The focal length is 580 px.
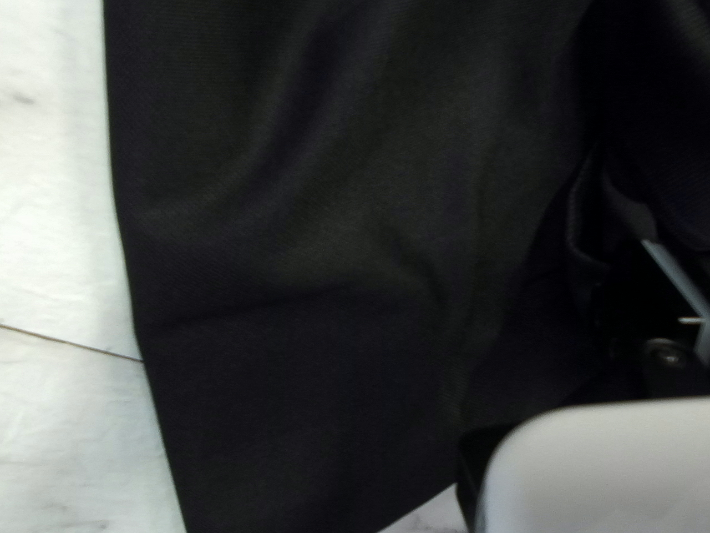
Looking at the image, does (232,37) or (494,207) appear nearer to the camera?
(232,37)

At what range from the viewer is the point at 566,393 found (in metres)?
0.209

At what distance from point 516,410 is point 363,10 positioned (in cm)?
14.4

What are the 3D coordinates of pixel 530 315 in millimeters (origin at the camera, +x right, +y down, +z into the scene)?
(60, 17, 196)

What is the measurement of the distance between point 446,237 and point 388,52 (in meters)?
0.051

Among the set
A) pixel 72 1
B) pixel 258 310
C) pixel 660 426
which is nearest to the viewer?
pixel 660 426

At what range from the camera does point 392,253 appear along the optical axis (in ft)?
0.506

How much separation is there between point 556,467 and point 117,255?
113 millimetres

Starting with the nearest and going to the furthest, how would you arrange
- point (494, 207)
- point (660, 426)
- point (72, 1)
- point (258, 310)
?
point (660, 426) → point (72, 1) → point (258, 310) → point (494, 207)

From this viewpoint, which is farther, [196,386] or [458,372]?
[458,372]

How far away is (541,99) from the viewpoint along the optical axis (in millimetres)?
162

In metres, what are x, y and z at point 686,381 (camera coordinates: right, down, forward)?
(0.059, 0.021, 0.100)

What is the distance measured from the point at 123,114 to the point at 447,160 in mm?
78

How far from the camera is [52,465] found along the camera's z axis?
0.159 m

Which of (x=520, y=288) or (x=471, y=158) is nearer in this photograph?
(x=471, y=158)

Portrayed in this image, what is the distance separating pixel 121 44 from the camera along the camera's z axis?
4.75 inches

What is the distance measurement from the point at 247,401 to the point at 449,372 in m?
0.065

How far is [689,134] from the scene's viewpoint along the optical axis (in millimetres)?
151

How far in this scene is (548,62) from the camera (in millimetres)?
159

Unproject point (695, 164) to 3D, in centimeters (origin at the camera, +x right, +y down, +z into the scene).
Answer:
(9.4, -2.8, 15.4)

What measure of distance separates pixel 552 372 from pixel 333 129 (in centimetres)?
12.4

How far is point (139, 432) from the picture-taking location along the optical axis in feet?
0.546

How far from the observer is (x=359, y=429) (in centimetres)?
17.5
